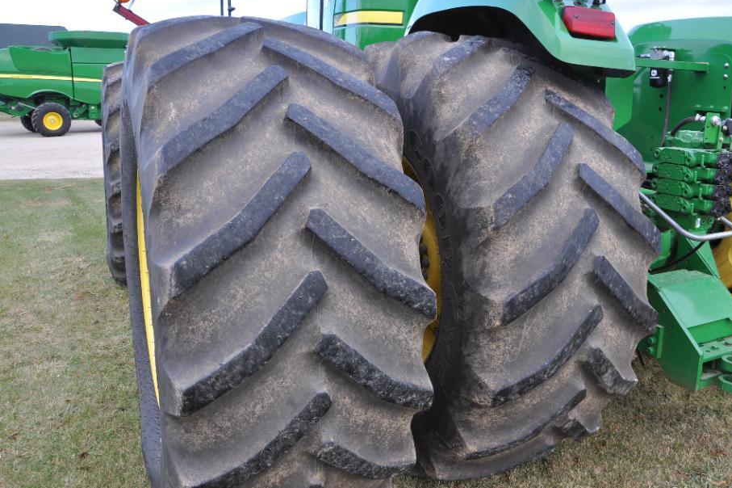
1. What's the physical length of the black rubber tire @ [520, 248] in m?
Best guess, 1.65 m.
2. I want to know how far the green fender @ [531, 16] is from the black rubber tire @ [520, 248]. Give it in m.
Just about 1.02 m.
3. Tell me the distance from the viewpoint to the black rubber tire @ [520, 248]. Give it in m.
3.70 m, roughly.
